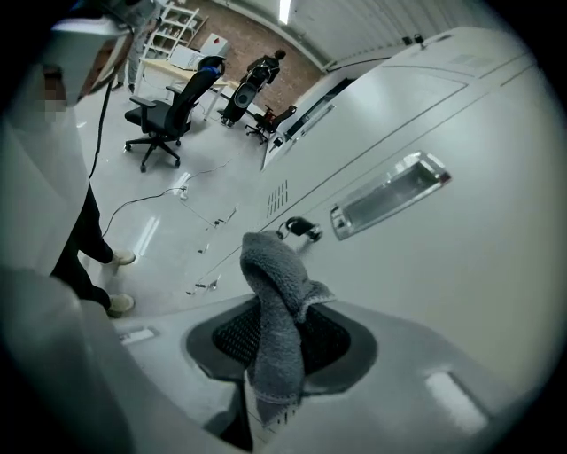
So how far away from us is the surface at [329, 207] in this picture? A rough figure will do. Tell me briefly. It's about 14 centimetres away.
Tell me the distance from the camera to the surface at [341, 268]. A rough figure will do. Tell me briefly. Somewhere near 10 centimetres.
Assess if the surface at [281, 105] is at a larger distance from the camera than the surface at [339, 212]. yes
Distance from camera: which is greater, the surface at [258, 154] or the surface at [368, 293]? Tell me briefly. The surface at [258, 154] is the farther one.
